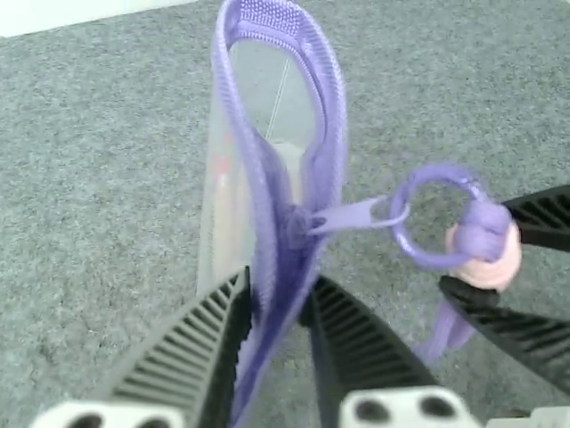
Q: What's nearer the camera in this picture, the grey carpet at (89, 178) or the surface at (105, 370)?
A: The surface at (105, 370)
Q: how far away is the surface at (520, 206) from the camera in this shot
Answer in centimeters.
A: Approx. 12.0 cm
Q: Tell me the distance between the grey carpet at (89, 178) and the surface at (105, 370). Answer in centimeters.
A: Approx. 15.7 cm
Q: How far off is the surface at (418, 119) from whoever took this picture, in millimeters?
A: Approx. 425 mm
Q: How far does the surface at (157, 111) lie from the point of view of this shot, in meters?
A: Approx. 0.384 m
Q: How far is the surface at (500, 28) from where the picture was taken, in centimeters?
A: Approx. 51.9 cm
